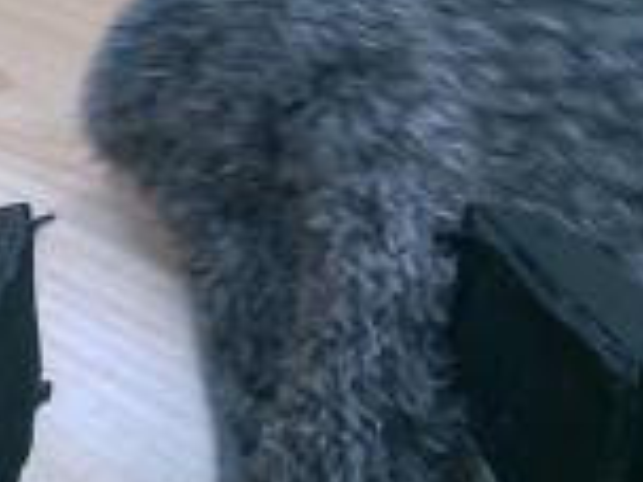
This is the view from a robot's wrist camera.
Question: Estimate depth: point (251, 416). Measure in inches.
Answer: 6.0 inches

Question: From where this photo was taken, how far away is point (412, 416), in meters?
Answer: 0.099 meters

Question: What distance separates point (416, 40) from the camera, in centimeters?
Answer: 12.6 centimeters

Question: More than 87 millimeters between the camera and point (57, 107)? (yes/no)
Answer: Yes

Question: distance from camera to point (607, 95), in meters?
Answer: 0.132 meters

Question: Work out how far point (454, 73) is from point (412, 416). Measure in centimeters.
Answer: 4.8 centimeters

